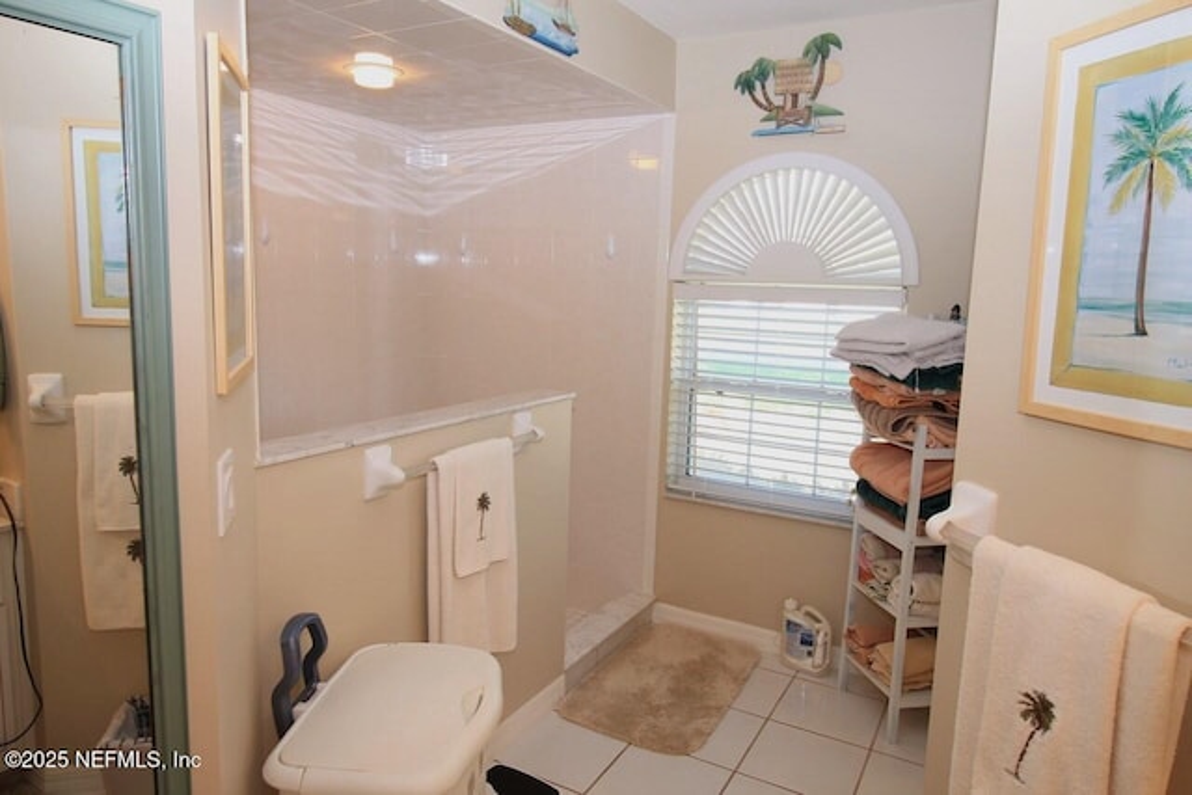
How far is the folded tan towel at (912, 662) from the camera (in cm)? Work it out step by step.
Edge pixels: (869, 662), (934, 662)
Actual size: about 22.0 cm
Size in pixels = 934 - 869 = 65 px
Focal length: about 740 px
Depth = focal length * actual size / size in pixels = 740 * 22.0 / 65 = 250.5 cm
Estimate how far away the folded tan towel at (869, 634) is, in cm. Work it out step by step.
Edge pixels: (845, 635), (893, 635)
Actual size: about 17.2 cm
Size in pixels = 893 - 845 = 48 px
Depth = focal length * actual size / size in pixels = 740 * 17.2 / 48 = 265.2 cm
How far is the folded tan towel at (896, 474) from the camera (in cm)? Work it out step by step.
Edge pixels: (849, 460), (951, 488)
Actual size: about 35.2 cm
Size in pixels = sqrt((951 - 849)^2 + (488 - 460)^2) = 106 px
Depth = focal length * actual size / size in pixels = 740 * 35.2 / 106 = 245.7 cm
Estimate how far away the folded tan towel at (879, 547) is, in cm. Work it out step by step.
Edge pixels: (861, 535), (899, 557)
Actual size: about 16.0 cm
Size in pixels = sqrt((899 - 861)^2 + (557 - 535)^2) = 44 px
Depth = focal length * actual size / size in pixels = 740 * 16.0 / 44 = 269.1 cm
